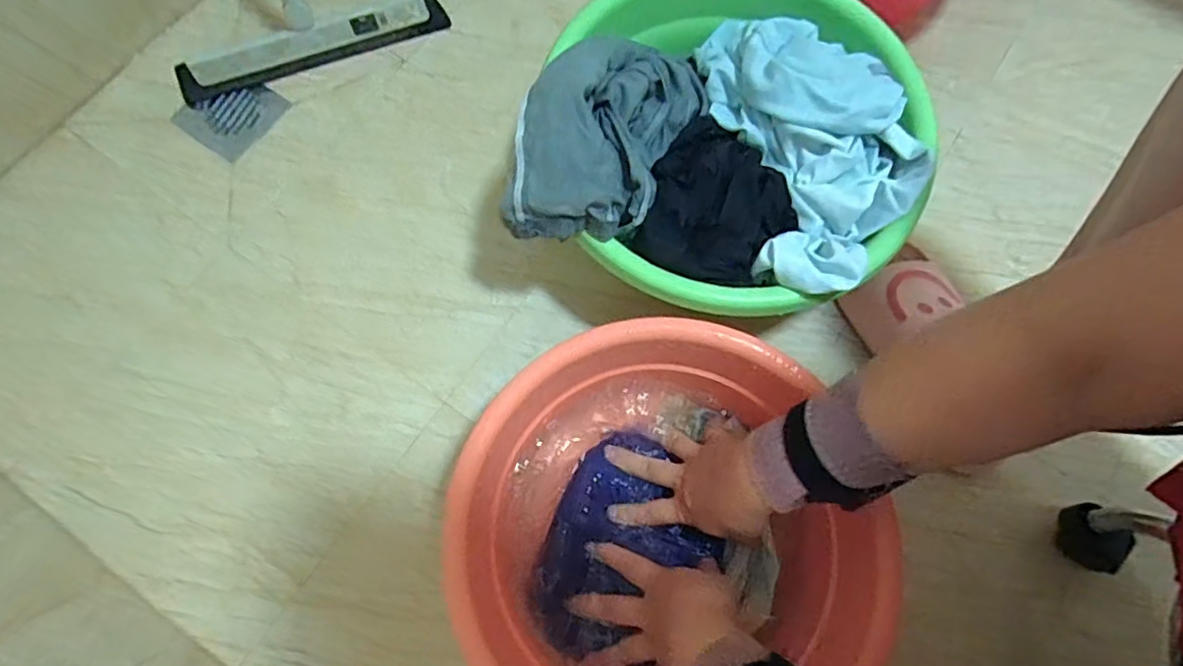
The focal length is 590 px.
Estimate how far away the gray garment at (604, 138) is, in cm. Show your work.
Opposite edges: (520, 111), (704, 111)
Real span ≈ 16.0 cm
Apparent span = 704 − 520 = 184 px
Depth = focal length × real span / apparent span = 590 × 16.0 / 184 = 51.3 cm
